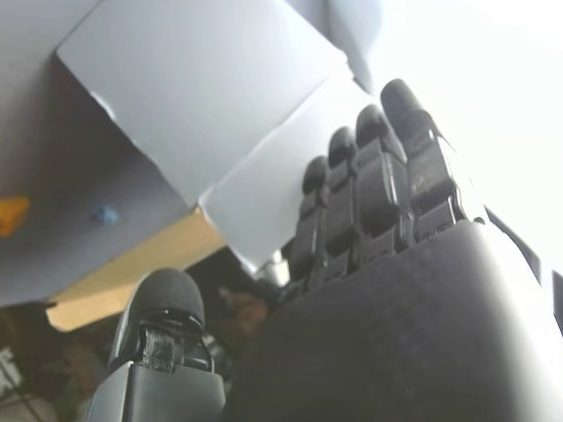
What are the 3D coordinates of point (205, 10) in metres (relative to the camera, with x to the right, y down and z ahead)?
(-0.052, -0.139, 0.242)

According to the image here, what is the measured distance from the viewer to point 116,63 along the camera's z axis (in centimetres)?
25.4

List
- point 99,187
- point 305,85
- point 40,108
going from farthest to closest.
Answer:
1. point 99,187
2. point 40,108
3. point 305,85

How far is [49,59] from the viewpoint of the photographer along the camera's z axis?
273 mm

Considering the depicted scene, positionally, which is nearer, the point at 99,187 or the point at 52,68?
the point at 52,68

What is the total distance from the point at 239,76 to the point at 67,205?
0.300 meters

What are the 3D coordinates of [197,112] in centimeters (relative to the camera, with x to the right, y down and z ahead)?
(-5.6, -6.6, 23.4)

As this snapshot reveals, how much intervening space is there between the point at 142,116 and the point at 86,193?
0.751 ft

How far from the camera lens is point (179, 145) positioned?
0.234 m

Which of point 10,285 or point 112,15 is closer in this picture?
point 112,15

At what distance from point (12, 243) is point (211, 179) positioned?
0.314 metres

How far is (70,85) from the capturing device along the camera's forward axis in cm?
30.2

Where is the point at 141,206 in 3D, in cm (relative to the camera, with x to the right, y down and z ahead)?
(-20.9, -0.6, 53.1)

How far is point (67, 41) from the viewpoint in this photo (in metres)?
0.267

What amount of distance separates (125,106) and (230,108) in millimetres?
78

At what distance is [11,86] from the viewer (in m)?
0.270

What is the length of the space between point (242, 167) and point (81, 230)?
35.2cm

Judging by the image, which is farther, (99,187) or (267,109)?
(99,187)

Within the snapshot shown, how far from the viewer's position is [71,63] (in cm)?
26.4

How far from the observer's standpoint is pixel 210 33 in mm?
239

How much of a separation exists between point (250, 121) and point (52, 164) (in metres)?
0.243

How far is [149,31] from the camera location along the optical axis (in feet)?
0.822

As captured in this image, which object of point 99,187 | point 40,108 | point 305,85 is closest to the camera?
point 305,85
